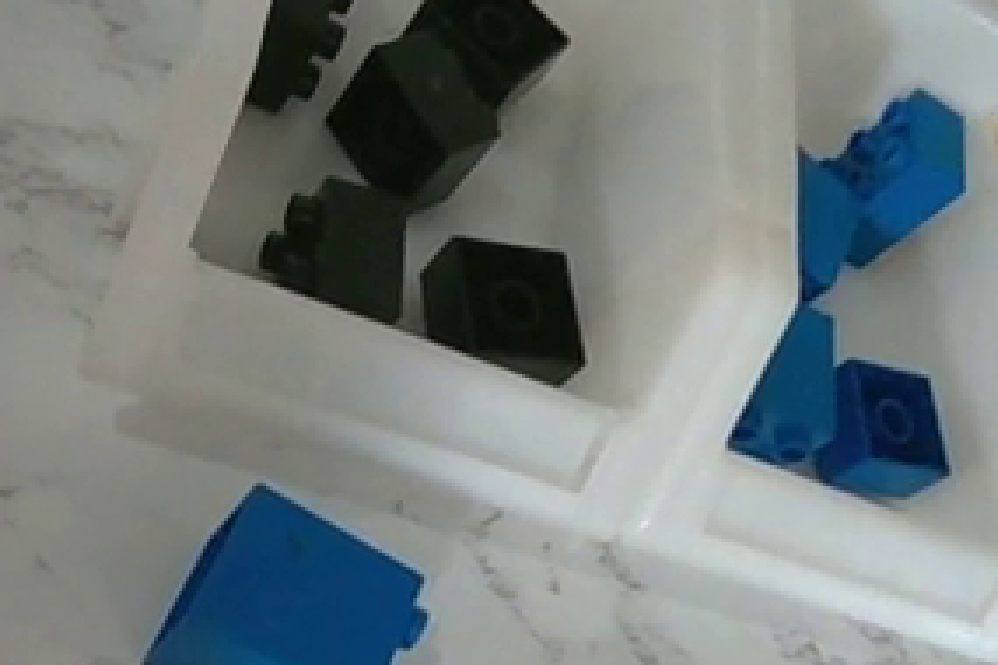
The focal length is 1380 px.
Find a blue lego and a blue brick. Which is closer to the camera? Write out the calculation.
Blue lego: at (285, 631), depth ≈ 25.4 cm
Blue brick: at (905, 159), depth ≈ 40.1 cm
Compare the depths: 25.4 < 40.1
Answer: blue lego
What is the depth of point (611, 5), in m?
0.379
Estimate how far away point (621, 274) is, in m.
0.329
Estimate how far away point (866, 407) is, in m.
0.384
